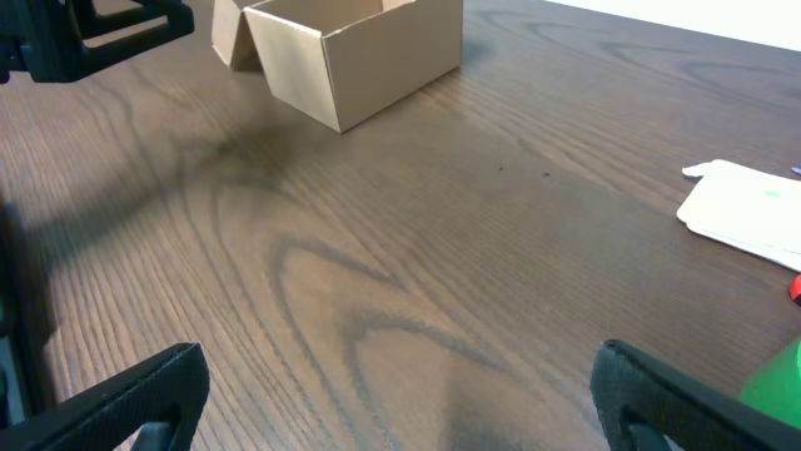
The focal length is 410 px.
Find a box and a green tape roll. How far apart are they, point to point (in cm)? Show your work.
Box: at (352, 51), depth ≈ 36.9 cm
Green tape roll: at (771, 390), depth ≈ 18.7 cm
Gap in the image plane ≈ 31.7 cm
Depth gap = 36.9 - 18.7 = 18.2 cm
Total distance = √(gap in the image plane² + depth gap²) = √(31.7² + 18.2²) = 36.6 cm
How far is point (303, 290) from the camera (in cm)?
28.2
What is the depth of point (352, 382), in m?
0.233
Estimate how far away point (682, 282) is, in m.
0.259
